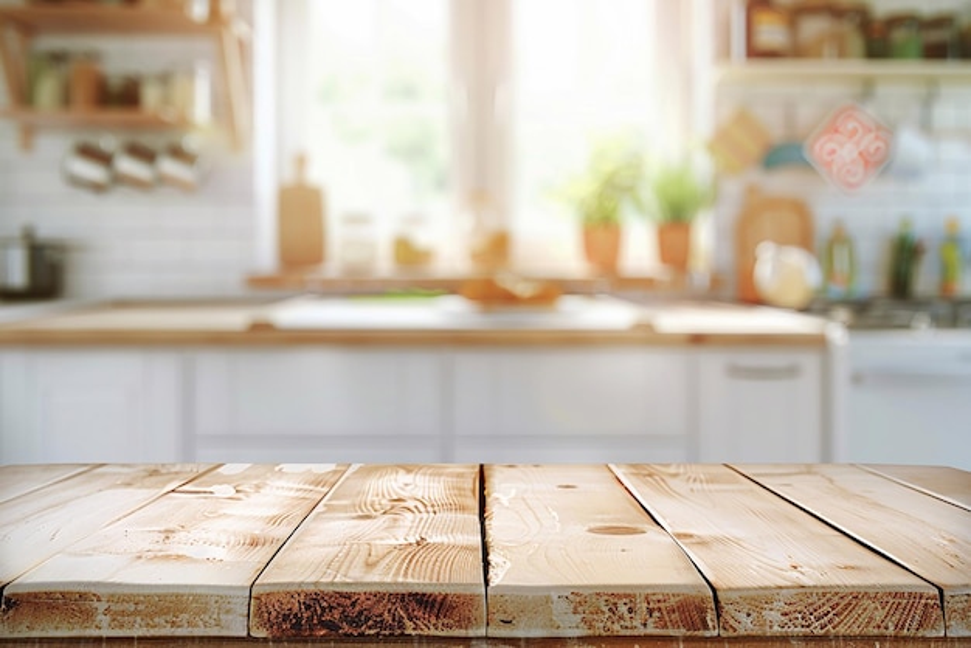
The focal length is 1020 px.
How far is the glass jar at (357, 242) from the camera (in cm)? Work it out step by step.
Edges: (357, 211), (357, 273)
True size ≈ 20.0 cm
Size in pixels = 273 − 211 = 62 px
Distance from the camera = focal length × true size ÷ size in pixels = 1020 × 20.0 ÷ 62 = 329.0 cm
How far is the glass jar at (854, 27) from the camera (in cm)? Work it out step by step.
Edges: (855, 5), (852, 58)
True size ≈ 16.7 cm
Size in pixels = √((855 − 852)² + (58 − 5)²) = 53 px
Distance from the camera = focal length × true size ÷ size in pixels = 1020 × 16.7 ÷ 53 = 321.4 cm
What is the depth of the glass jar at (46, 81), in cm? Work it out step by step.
Edges: (49, 51), (49, 110)
True size ≈ 17.5 cm
Size in pixels = 110 − 51 = 59 px
Distance from the camera = focal length × true size ÷ size in pixels = 1020 × 17.5 ÷ 59 = 302.5 cm
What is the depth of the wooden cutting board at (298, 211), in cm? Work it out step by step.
Edges: (301, 152), (301, 268)
True size ≈ 37.7 cm
Size in pixels = 268 − 152 = 116 px
Distance from the camera = focal length × true size ÷ size in pixels = 1020 × 37.7 ÷ 116 = 331.5 cm
